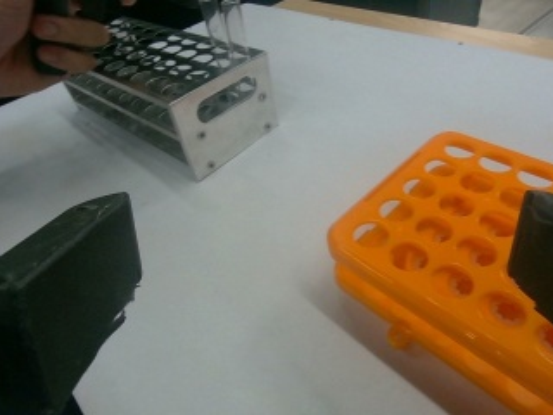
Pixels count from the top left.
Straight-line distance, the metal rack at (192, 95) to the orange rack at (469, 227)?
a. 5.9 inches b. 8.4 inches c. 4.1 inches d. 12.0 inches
b. 8.4 inches
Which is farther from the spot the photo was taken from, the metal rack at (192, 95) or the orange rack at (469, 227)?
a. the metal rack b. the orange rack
a. the metal rack
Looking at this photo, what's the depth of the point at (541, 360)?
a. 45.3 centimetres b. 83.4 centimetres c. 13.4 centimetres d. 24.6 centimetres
c. 13.4 centimetres
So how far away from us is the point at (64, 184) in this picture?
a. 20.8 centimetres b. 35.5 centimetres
b. 35.5 centimetres
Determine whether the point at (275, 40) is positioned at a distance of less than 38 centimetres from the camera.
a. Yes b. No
b. No
